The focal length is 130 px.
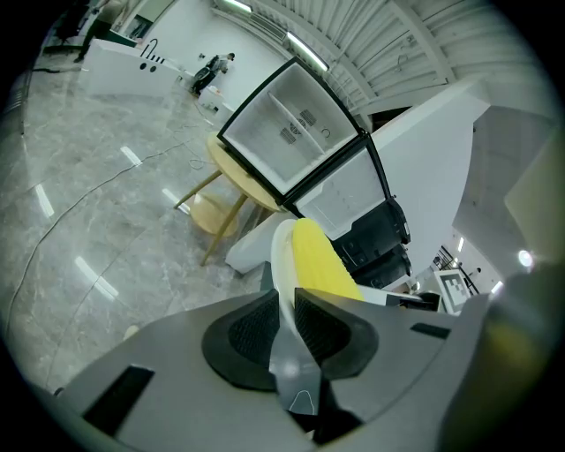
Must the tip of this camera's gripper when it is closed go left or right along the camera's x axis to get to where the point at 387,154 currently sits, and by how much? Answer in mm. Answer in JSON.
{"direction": "right", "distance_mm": 500}

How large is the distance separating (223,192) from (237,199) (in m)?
0.180

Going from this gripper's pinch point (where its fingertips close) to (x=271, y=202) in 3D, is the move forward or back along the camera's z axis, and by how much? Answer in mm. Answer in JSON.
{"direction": "forward", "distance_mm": 464}

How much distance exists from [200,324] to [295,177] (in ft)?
2.151

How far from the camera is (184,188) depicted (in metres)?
1.018

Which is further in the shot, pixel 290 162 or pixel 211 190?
pixel 211 190

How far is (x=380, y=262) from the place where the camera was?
1.306 m

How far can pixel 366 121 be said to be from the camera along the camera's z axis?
6.672ft

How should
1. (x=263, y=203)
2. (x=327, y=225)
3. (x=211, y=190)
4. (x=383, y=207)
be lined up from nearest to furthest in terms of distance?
(x=263, y=203)
(x=327, y=225)
(x=383, y=207)
(x=211, y=190)

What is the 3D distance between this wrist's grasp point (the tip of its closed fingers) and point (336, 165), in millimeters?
492

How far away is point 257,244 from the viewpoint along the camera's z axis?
87.8 cm

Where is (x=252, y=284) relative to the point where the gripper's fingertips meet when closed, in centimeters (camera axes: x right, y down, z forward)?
(-22.6, 36.4, 74.7)

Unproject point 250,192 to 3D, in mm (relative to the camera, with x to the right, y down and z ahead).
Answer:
(-128, -117, 480)

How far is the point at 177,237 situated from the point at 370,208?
1.222 metres

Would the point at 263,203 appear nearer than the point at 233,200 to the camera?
Yes

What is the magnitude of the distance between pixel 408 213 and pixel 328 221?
0.809 meters

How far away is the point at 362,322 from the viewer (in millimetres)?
48

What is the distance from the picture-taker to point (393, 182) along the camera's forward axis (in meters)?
0.644

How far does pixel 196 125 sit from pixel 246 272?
2.375m

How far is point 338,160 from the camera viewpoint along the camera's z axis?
454 mm

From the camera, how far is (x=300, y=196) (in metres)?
0.553

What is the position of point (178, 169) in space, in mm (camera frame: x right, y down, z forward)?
(-1029, -529, 1042)

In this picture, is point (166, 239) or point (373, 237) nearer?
point (166, 239)

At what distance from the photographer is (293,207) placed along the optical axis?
588 mm

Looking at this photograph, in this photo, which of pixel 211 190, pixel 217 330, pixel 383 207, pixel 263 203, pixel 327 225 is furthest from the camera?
pixel 211 190

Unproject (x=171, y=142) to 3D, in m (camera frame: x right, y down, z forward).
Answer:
(-1.281, -0.929, 1.096)

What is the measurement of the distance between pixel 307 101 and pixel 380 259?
1.616m
